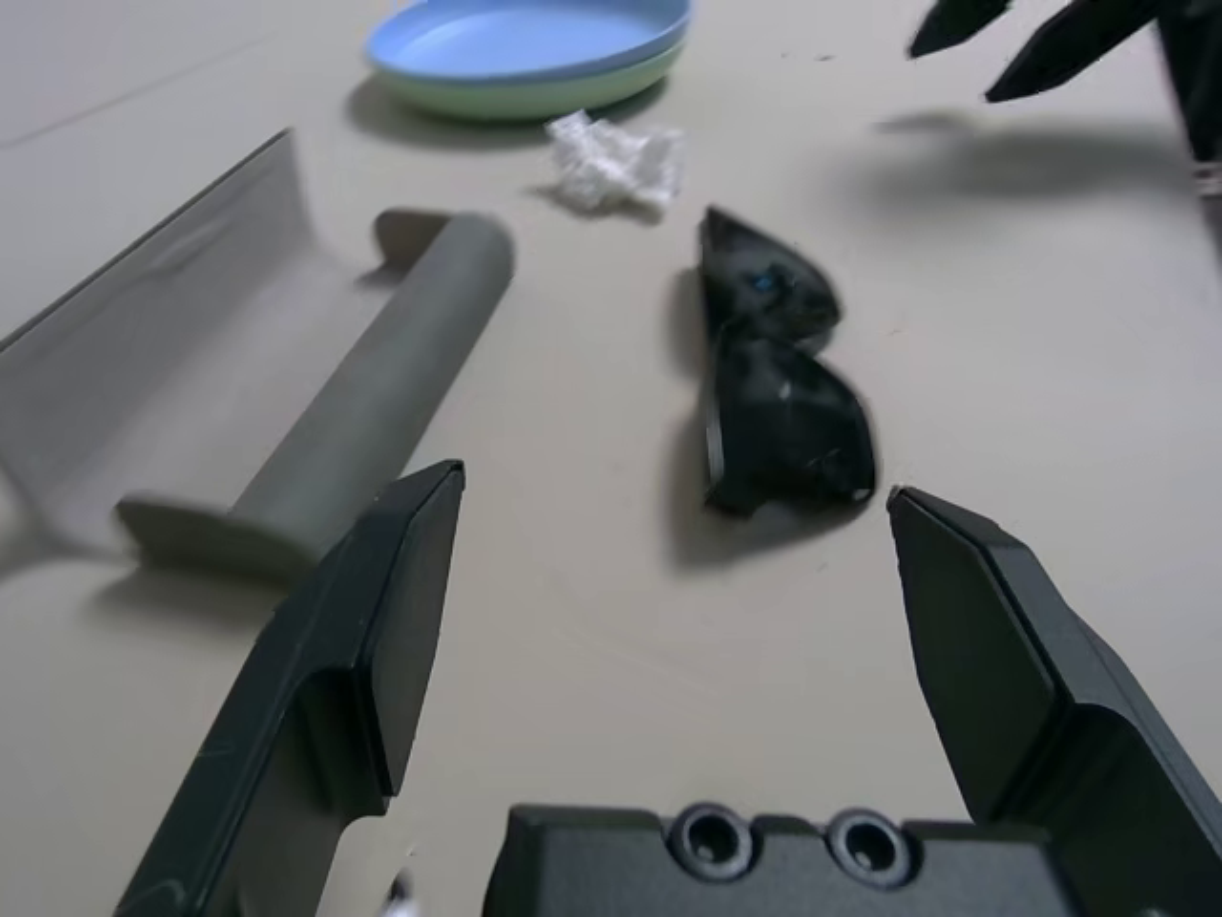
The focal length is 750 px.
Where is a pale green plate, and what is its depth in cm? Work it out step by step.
Pixel: (571, 86)
Opposite edges: (403, 97), (660, 78)
Apparent size = √((660 − 403)² + (97 − 78)²) = 258 px
Physical size ≈ 14.2 cm
Depth = focal length × physical size ÷ apparent size = 750 × 14.2 ÷ 258 = 41.3 cm
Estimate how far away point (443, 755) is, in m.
0.16
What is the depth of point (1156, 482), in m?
0.21
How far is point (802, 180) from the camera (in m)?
0.35
